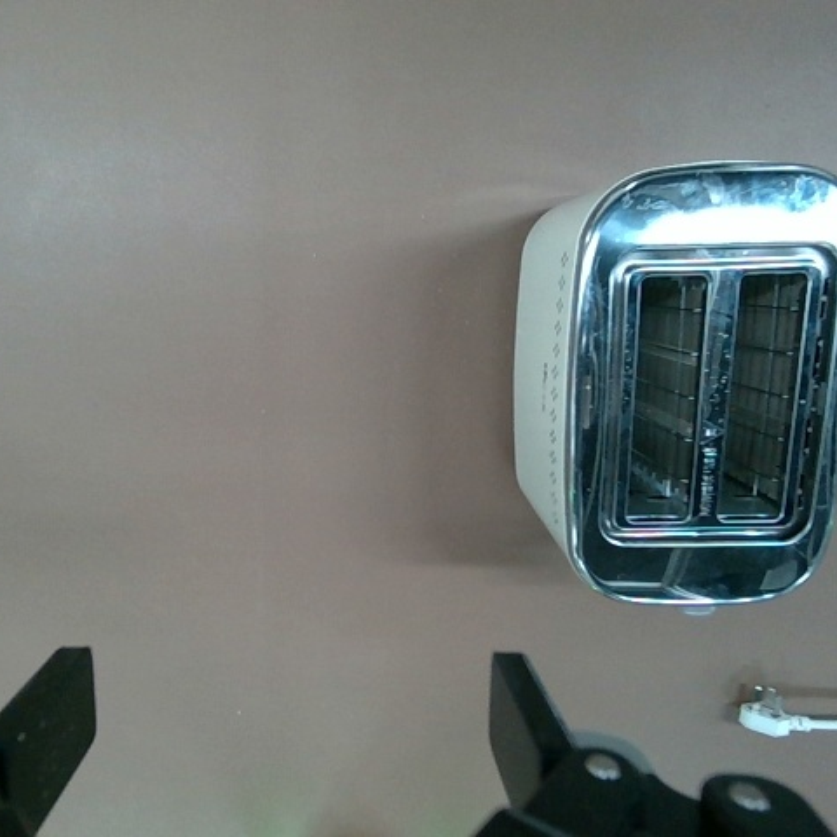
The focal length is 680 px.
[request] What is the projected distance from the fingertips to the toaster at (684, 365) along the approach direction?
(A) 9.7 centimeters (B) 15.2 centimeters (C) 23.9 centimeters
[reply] C
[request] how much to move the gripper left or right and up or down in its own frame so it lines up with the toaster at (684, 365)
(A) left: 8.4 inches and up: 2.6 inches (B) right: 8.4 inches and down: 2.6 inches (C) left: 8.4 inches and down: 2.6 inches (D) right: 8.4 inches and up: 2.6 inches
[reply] D
